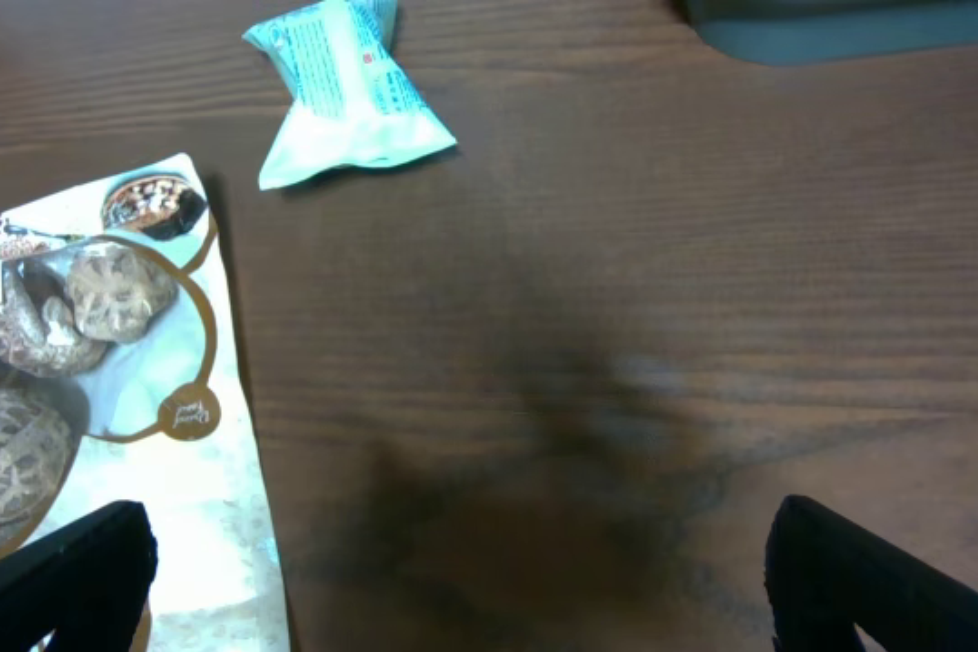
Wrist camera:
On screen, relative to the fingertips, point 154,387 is higher.
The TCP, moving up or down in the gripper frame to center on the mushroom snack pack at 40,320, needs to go 23 mm down.
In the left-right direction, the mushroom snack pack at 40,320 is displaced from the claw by 147 mm left.
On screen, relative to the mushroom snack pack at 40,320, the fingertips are lower.
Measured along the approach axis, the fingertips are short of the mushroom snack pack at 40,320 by 129 mm.
